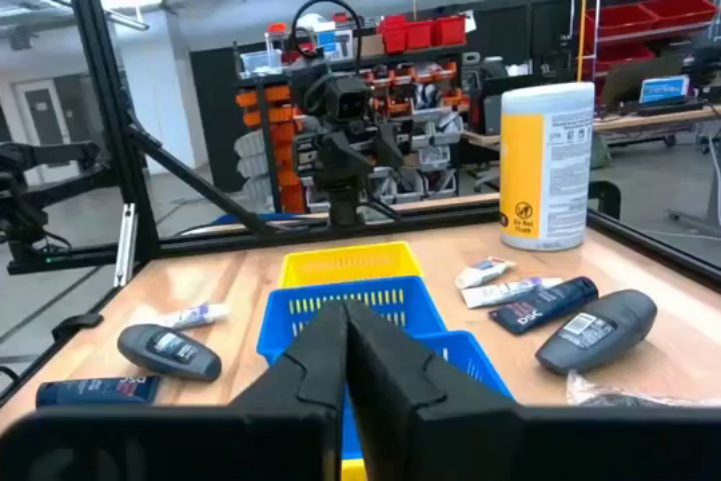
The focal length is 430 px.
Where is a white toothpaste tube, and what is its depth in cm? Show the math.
Pixel: (505, 293)
Edges: (465, 299), (557, 283)
Apparent size = sqrt((557 - 465)^2 + (299 - 283)^2) = 93 px
Real size: about 9.5 cm
Depth = focal length * real size / apparent size = 430 * 9.5 / 93 = 43.9 cm
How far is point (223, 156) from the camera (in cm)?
454.0
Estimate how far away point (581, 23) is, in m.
4.178
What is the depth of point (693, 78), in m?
2.305
